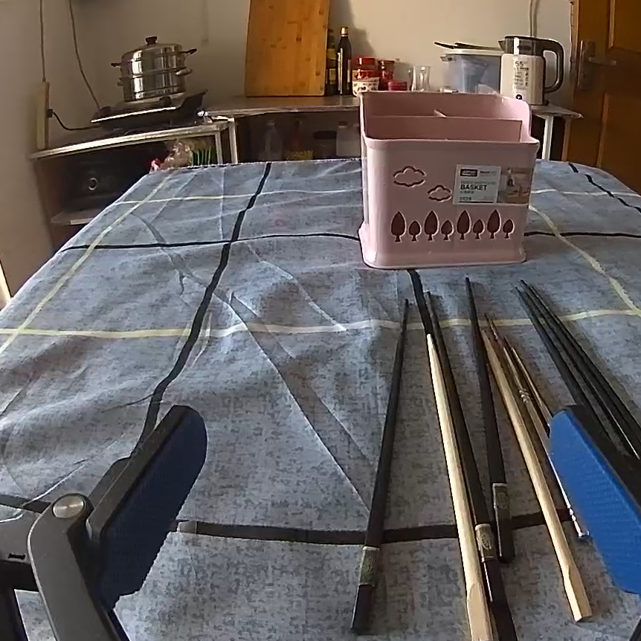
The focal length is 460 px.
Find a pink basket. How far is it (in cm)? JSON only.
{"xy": [449, 162], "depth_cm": 35.5}
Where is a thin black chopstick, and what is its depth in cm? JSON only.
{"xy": [494, 461], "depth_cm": 20.5}
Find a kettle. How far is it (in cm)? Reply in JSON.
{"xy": [523, 65], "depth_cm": 126.3}
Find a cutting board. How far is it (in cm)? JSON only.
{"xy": [288, 21], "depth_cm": 149.3}
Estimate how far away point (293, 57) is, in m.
1.544
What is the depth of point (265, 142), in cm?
160.2
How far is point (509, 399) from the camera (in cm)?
24.3
